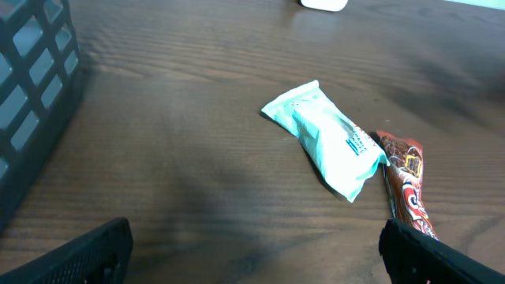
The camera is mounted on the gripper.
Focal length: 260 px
Please estimate how far the snack bag at (346, 154) lies ahead of the gripper tips along its pointing axis. Answer in mm.
Answer: 130 mm.
what sideways move puts the gripper in line with the snack bag at (346, 154) in mm?
Answer: Right by 83 mm.
